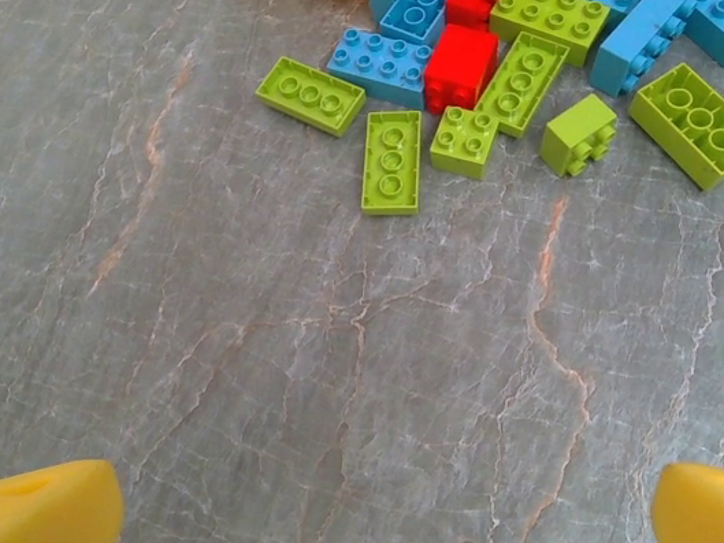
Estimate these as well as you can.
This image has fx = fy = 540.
1. Less than 20 centimeters between the lens and the surface at (598, 183)?
no
2. Could you tell me how far apart the surface at (318, 173) and the legos at pixel (524, 81) really are?
around 13.5 centimeters
3. What depth does the camera see the legos at pixel (524, 81) at?
around 32.0 centimeters
4. Need to know the nearer one: the surface at (318, 173) or the desk at pixel (359, 408).
the desk at pixel (359, 408)
5. Need depth of the surface at (201, 157) from the camera.
around 35.2 centimeters
6. How far from the camera would you say the surface at (177, 313) is?
around 31.8 centimeters
7. Hey, which is nearer the camera, the surface at (523, 456) or the surface at (385, 252)?
the surface at (523, 456)
8. camera to the surface at (132, 100) distance pls
around 37.9 centimeters
